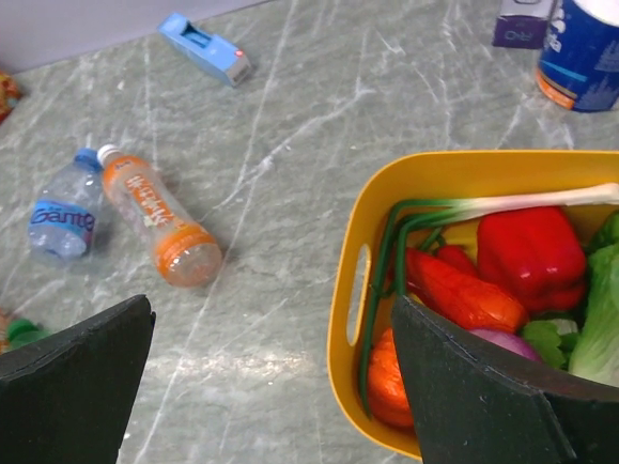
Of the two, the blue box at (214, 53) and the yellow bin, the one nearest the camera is the yellow bin.
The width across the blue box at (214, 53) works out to 44 mm.
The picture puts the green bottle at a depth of 480 mm.
